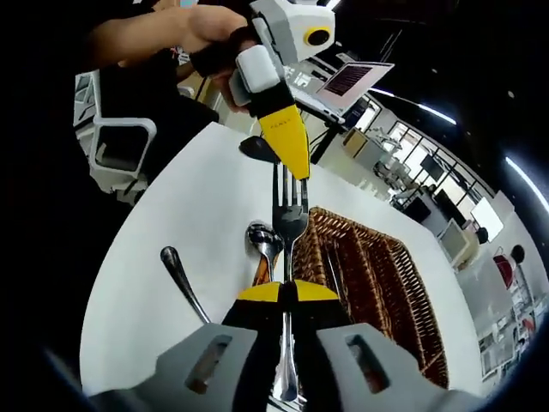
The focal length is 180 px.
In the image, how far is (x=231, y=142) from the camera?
381 millimetres

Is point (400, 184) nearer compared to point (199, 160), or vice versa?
point (199, 160)

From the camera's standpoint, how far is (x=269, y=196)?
0.30m

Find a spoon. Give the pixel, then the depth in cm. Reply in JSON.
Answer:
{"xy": [265, 241], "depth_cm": 21.2}

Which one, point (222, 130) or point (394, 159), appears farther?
point (394, 159)

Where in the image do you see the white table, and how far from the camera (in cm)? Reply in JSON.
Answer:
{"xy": [171, 215], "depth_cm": 18.4}

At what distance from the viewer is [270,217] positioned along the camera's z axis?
27.1cm

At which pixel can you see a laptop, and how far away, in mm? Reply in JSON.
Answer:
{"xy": [343, 81], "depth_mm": 510}

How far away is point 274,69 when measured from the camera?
9.2cm

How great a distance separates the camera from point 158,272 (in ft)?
0.43

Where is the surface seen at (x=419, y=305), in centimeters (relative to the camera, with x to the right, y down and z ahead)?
(24.6, 19.2, 21.9)

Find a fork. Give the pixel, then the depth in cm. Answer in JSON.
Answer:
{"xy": [290, 225], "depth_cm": 13.0}

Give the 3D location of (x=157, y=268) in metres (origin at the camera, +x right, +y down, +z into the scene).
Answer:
(-0.121, 0.064, 0.133)

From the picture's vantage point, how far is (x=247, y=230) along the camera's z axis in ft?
0.74

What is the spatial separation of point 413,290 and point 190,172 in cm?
44.3

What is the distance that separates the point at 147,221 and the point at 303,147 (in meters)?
0.18

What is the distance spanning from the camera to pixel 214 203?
232 millimetres

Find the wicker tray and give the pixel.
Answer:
(377, 292)

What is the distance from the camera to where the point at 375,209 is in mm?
513

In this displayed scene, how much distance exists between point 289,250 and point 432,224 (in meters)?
3.94

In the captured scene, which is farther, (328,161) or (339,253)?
(328,161)

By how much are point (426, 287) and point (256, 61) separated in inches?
22.66
